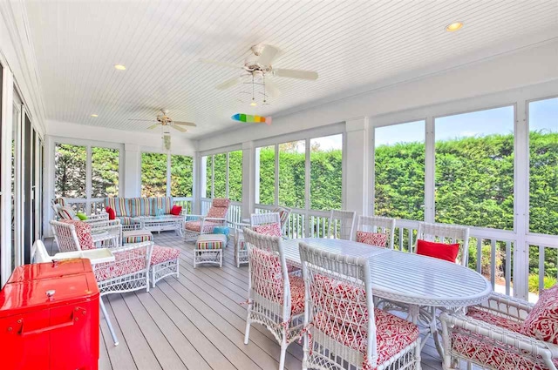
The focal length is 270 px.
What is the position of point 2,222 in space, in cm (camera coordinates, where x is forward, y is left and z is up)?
(214, 218, -30)

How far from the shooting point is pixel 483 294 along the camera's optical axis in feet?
5.89

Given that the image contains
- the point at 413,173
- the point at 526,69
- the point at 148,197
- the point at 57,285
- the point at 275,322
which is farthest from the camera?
the point at 148,197

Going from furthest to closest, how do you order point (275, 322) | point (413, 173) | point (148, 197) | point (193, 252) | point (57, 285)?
point (148, 197) → point (193, 252) → point (413, 173) → point (275, 322) → point (57, 285)

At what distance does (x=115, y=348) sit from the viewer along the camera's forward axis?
2363 mm

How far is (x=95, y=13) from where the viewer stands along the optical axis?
2.47 m

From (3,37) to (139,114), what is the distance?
13.5ft

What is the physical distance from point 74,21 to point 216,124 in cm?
454

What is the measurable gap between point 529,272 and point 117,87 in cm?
609

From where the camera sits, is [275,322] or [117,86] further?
[117,86]

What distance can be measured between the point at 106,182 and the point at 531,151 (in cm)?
919

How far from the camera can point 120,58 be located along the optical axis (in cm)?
336

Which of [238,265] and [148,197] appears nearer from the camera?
[238,265]

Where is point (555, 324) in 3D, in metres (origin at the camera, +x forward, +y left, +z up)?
(1.33, -1.36, -0.68)

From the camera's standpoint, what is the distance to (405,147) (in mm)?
4105

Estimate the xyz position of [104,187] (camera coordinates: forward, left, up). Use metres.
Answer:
(7.83, 5.03, -0.08)

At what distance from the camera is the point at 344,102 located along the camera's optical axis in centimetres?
474

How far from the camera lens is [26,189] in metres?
3.78

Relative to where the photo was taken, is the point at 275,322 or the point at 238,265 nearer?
the point at 275,322

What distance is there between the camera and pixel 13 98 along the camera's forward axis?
9.41 feet

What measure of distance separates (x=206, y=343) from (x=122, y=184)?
706 cm

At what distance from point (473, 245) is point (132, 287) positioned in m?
4.44

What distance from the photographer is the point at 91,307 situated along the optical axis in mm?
1271
